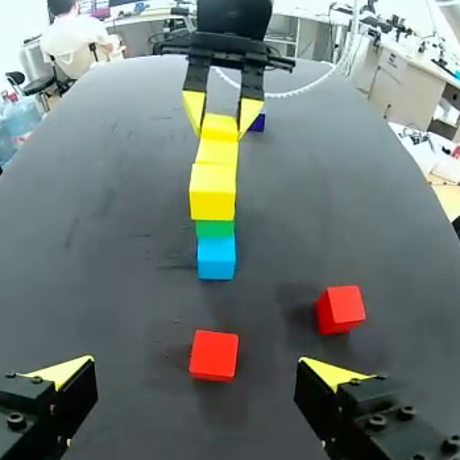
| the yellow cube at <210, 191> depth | 17.8 centimetres |
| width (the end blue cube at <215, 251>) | 2.9 centimetres |
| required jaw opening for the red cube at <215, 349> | 2.9 centimetres |
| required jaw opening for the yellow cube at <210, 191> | 3.0 centimetres |
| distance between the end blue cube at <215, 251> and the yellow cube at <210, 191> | 5.8 centimetres |
